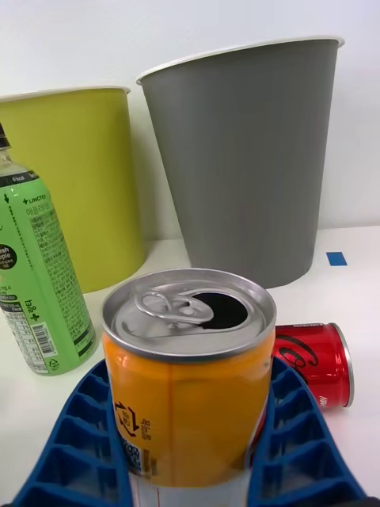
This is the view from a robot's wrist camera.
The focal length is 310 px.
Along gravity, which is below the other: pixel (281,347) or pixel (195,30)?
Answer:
pixel (281,347)
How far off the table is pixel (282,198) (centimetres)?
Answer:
10.0 cm
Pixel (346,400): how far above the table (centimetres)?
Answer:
2.2 cm
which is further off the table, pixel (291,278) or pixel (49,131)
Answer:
pixel (49,131)
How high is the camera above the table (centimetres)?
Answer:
18.7 cm
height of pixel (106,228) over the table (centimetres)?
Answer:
7.8 cm
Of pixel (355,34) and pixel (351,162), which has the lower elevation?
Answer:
pixel (351,162)
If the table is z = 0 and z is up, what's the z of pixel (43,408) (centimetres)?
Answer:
0.0 cm
